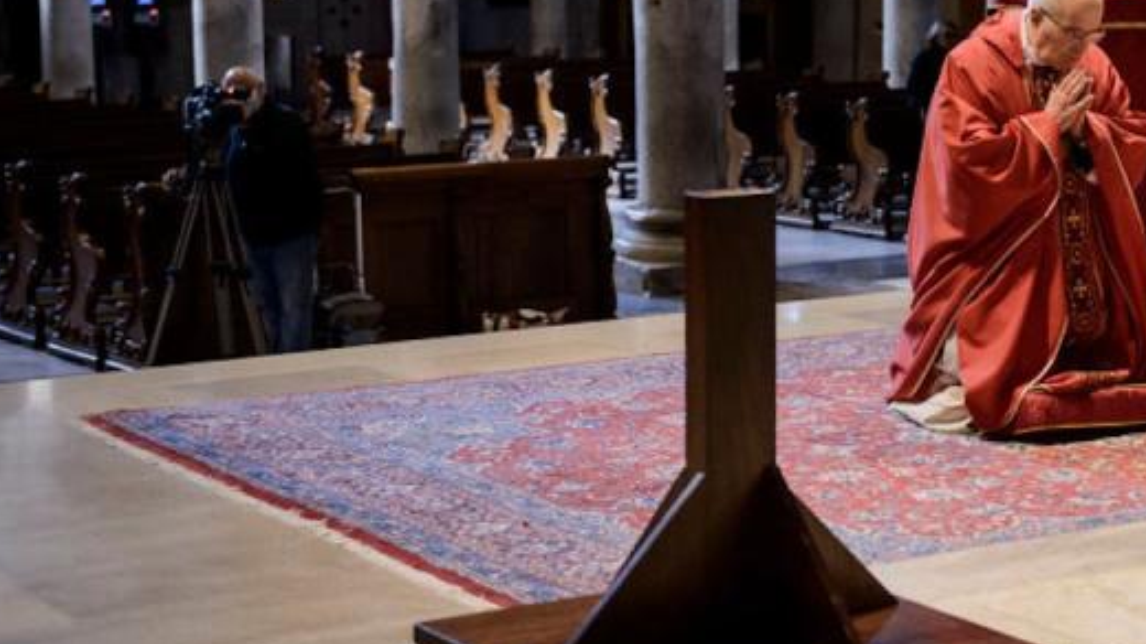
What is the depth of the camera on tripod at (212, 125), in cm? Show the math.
Opposite edges: (214, 82), (214, 169)
Actual span ~ 34.9 cm
Span in pixels = 169 - 82 = 87 px
Focal length ~ 2470 px
Depth = focal length * actual span / span in pixels = 2470 * 34.9 / 87 = 990.8 cm
